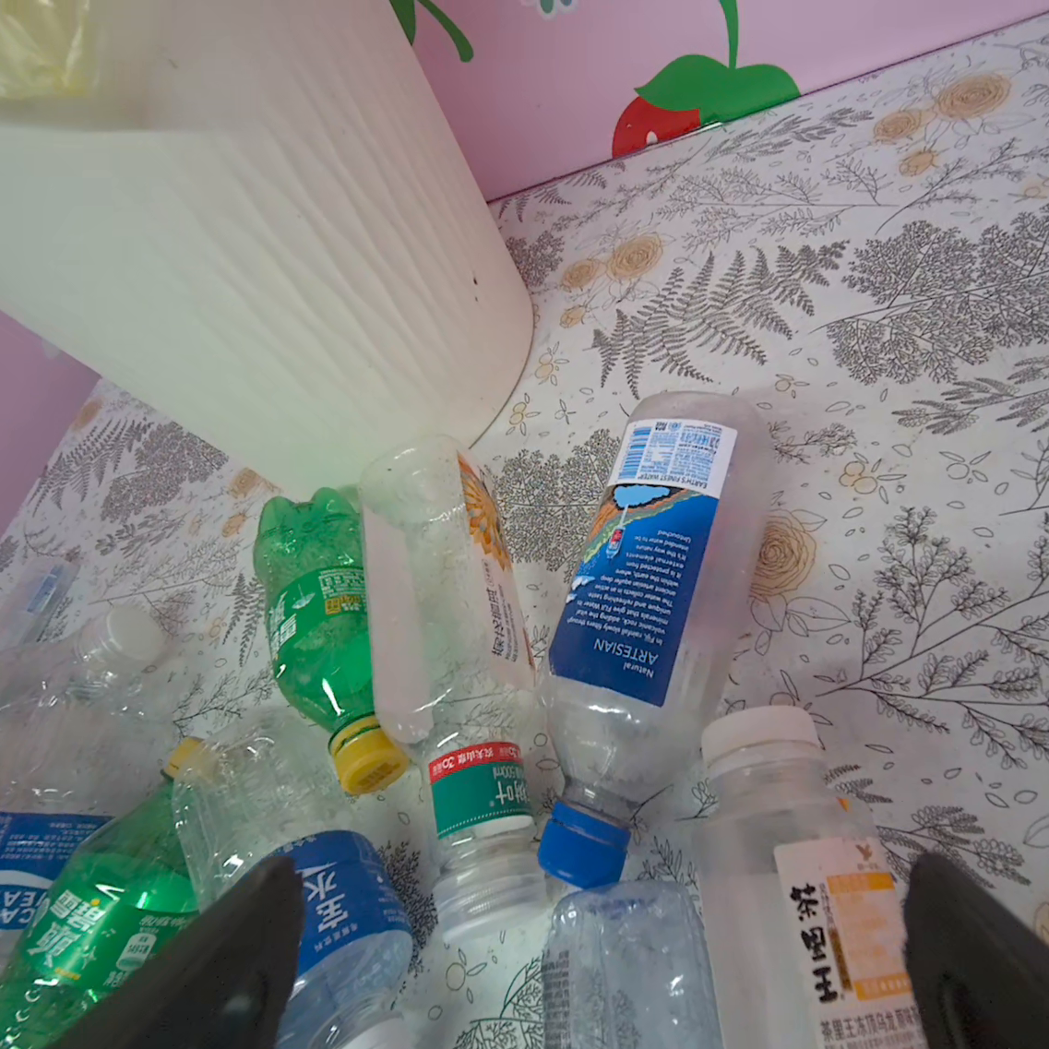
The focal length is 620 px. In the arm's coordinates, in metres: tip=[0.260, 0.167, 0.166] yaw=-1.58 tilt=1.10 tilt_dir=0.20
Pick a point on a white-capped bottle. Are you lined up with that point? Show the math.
White-capped bottle: at (792, 864)
Where the gripper would land if lowered vertically: (739, 936)
Error right in the image ≈ 0.019 m
Error up in the image ≈ 0.016 m
Image right, in the arm's axes = (cos(yaw), sin(yaw)) = (cos(-1.58), sin(-1.58)) = (-0.009, -1.000)
Image up, in the arm's axes = (-sin(yaw), cos(yaw)) = (1.000, -0.009)
Move = error right * image right + error up * image up = 0.019 * (-0.009, -1.000) + 0.016 * (1.000, -0.009) = (0.016, -0.019) m
Target = tip + move = (0.260, 0.167) + (0.016, -0.019) = (0.276, 0.148) m
Length of the move = sqrt(0.016^2 + (-0.019)^2) = 0.025 m
Lined up (within 0.02 m)? 0.025 >= 0.02, so no
